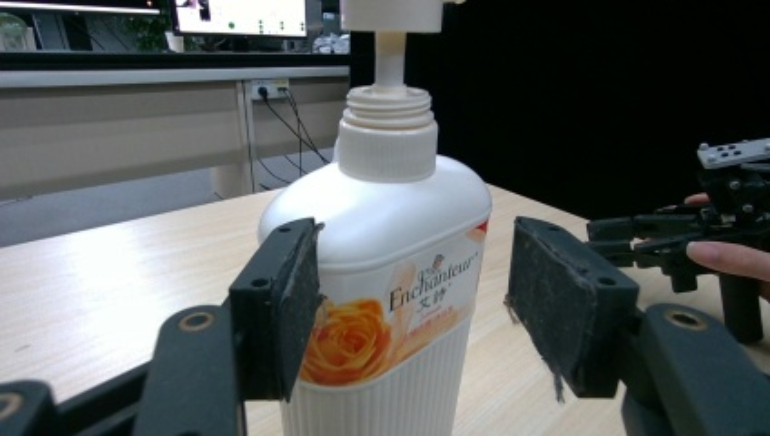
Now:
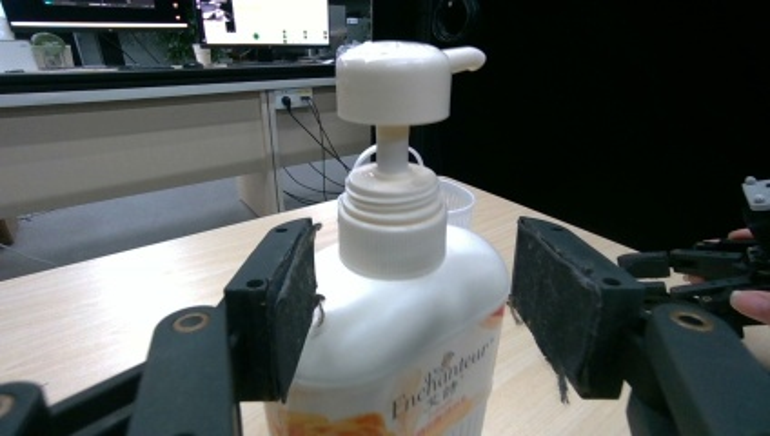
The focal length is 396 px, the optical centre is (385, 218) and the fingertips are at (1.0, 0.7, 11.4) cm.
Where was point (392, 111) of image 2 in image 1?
[392, 16]
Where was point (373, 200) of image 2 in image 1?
[372, 107]
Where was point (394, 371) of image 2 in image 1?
[392, 261]
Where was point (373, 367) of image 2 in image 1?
[373, 254]
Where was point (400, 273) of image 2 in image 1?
[396, 177]
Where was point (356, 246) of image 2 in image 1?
[356, 151]
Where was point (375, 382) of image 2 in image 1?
[375, 268]
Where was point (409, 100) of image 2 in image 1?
[408, 9]
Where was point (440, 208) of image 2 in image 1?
[433, 120]
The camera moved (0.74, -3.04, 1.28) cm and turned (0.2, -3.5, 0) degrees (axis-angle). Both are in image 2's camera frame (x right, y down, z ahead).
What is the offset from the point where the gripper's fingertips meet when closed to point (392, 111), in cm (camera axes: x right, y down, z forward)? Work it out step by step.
Same point in image 1: (392, 16)
Lens distortion: small
With the camera's turn undone = (392, 16) rotated by (-0.2, 3.5, 0) degrees = (416, 17)
Parallax in y = 17 - 111 = -94 px
Pixels from centre = 17 - 218 = -201 px
Depth = (focal length * move down - pixels from centre * move ahead) / parallax = (396 * (-3.04) - (-201) * 1.28) / (-94) = (-1203.84 - (-257.28)) / (-94) = -946.56 / (-94) = 10.1 cm
Right of the camera = (x - centre x) * depth / focal length = (392 - 385) * 10.1 / 396 = 0.2 cm
Down from the camera = (y - centre y) * depth / focal length = (111 - 218) * 10.1 / 396 = -2.7 cm
Offset = (right, down, depth) - fingertips = (0.2, -2.7, 10.1) - (1.0, 0.7, 11.4) = (-0.8, -3.4, -1.3) cm
Would the fingertips close on that exact spot? no
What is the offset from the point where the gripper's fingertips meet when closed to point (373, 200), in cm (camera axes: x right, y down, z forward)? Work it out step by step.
Same point in image 1: (372, 107)
Lens distortion: small
With the camera's turn undone = (372, 107) rotated by (-0.2, 3.5, 0) degrees = (396, 109)
Parallax in y = 109 - 200 = -91 px
Pixels from centre = 109 - 218 = -109 px
Depth = (focal length * move down - pixels from centre * move ahead) / parallax = (396 * (-3.04) - (-109) * 1.28) / (-91) = (-1203.84 - (-139.52)) / (-91) = -1064.32 / (-91) = 11.7 cm
Right of the camera = (x - centre x) * depth / focal length = (373 - 385) * 11.7 / 396 = -0.4 cm
Down from the camera = (y - centre y) * depth / focal length = (200 - 218) * 11.7 / 396 = -0.5 cm
Offset = (right, down, depth) - fingertips = (-0.4, -0.5, 11.7) - (1.0, 0.7, 11.4) = (-1.4, -1.2, 0.3) cm
Would the fingertips close on that exact spot? maybe
